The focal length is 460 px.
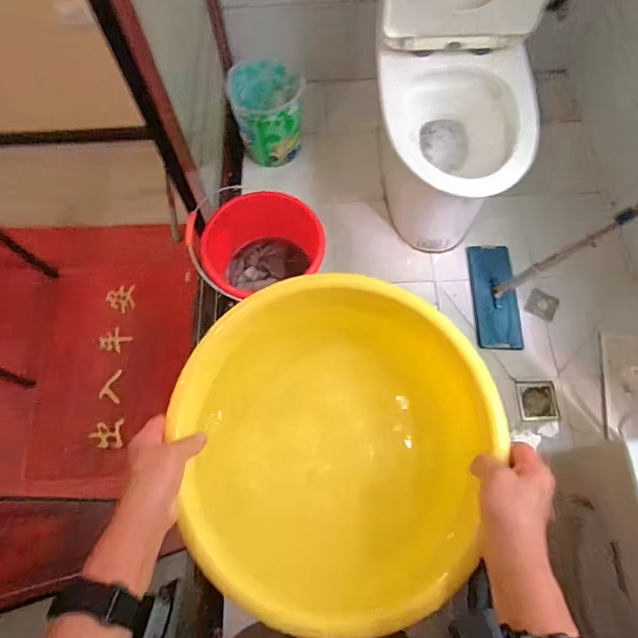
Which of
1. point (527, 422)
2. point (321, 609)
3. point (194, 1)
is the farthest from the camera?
point (527, 422)

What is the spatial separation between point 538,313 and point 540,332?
9.0cm

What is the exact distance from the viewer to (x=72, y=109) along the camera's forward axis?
159.1 centimetres

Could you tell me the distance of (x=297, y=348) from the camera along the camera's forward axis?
1.922ft

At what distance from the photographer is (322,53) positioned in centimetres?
145.3

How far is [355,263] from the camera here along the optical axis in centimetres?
144.9

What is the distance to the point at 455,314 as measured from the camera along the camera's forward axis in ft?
4.54

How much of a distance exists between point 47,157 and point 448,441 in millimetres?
1524

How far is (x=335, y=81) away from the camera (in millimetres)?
1501

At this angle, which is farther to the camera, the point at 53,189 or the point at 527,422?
the point at 53,189

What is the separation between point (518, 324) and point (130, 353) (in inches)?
54.09

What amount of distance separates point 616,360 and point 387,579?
109.5 centimetres

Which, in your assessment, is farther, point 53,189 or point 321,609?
point 53,189

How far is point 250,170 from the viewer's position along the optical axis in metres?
1.58

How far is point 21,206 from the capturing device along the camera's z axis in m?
1.47

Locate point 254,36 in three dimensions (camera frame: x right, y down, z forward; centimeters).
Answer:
(-21.0, -91.8, 145.7)

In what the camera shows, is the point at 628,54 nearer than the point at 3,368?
Yes

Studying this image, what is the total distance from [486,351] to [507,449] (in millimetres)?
933

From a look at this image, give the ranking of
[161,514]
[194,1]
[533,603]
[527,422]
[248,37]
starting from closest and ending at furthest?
1. [533,603]
2. [161,514]
3. [194,1]
4. [527,422]
5. [248,37]

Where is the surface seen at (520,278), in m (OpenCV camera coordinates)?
(0.590, -0.120, 1.373)

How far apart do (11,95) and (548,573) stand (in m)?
1.84

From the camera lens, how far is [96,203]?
1.61m

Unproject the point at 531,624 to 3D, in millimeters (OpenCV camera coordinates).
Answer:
(156, 225, 359)
